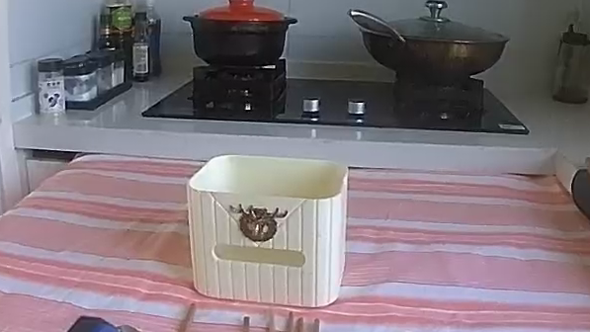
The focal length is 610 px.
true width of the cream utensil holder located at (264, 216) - 16.3 cm
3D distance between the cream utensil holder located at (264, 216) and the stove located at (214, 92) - 73.4 cm
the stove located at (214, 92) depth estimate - 127.8 cm
